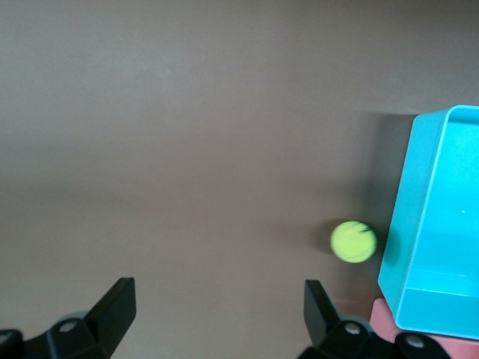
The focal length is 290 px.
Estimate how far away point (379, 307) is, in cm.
50.0
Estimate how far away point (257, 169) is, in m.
0.484
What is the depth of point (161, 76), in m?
0.464
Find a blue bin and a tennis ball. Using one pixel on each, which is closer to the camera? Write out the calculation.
Blue bin: at (428, 280), depth ≈ 50.4 cm
Tennis ball: at (353, 238), depth ≈ 44.0 cm
Compare the depths: 44.0 < 50.4
Answer: tennis ball
